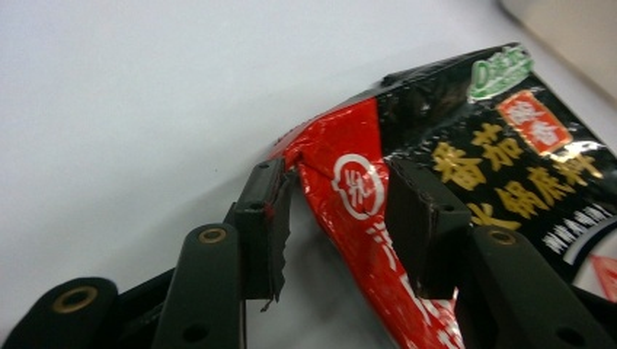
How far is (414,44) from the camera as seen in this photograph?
191mm

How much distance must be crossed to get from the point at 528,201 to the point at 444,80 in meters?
0.06

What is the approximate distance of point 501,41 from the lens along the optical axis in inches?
8.05

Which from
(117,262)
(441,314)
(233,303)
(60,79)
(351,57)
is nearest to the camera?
(233,303)

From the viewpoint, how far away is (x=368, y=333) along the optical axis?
0.12 m

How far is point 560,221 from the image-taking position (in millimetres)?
115

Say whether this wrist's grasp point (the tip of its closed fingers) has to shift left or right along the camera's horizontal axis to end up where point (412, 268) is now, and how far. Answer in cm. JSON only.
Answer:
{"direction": "right", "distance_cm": 1.8}

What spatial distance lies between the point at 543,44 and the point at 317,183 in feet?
0.68

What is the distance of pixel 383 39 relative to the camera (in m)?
0.19

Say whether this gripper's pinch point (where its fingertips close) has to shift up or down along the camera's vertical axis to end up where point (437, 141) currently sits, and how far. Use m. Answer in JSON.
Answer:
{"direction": "up", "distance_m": 0.021}

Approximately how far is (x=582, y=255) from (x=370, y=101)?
89 mm

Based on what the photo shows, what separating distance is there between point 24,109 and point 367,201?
15.3 cm

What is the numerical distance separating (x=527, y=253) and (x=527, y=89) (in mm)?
117

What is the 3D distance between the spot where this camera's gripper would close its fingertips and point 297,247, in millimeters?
31

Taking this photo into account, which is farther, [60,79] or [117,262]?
[60,79]

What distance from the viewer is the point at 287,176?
0.317 ft

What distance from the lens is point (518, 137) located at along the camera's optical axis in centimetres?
14.4

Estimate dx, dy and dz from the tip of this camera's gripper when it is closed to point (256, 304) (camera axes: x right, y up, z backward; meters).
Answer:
(-0.029, -0.042, -0.006)

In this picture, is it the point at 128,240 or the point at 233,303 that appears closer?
the point at 233,303

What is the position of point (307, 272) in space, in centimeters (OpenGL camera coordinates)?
(0.0, -3.9, -12.7)

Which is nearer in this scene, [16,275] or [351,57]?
[16,275]

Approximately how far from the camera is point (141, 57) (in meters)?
0.16

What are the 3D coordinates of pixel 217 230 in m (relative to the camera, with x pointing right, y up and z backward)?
(-0.021, -0.013, -0.071)

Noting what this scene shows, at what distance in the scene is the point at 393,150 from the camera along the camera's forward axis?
0.392 ft

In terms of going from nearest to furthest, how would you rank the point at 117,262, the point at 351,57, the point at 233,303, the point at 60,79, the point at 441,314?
the point at 233,303
the point at 441,314
the point at 117,262
the point at 60,79
the point at 351,57

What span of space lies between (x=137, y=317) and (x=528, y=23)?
0.26 m

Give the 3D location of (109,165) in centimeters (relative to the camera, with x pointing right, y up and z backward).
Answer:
(-8.4, 0.4, -13.3)
